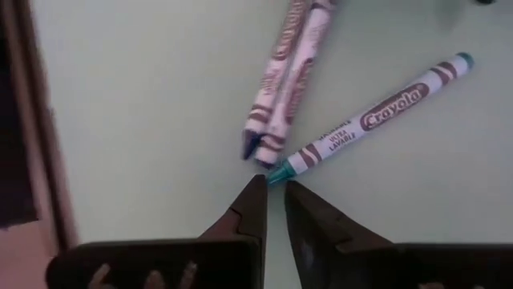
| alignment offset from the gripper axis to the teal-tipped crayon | 3 centimetres right, 3 centimetres up |
